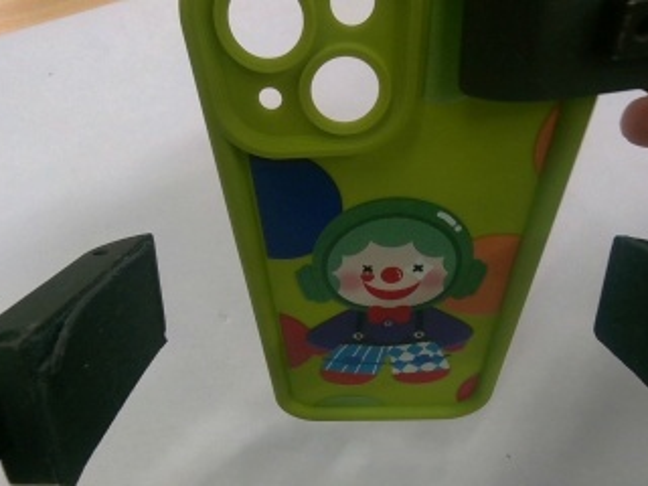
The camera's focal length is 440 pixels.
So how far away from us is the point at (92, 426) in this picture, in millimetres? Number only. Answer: 69
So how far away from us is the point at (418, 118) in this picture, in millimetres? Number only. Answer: 85
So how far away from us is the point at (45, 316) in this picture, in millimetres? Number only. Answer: 62
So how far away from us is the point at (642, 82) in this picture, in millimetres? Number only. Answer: 68
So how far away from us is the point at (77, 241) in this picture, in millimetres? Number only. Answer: 216
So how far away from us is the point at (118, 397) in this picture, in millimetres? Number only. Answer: 76
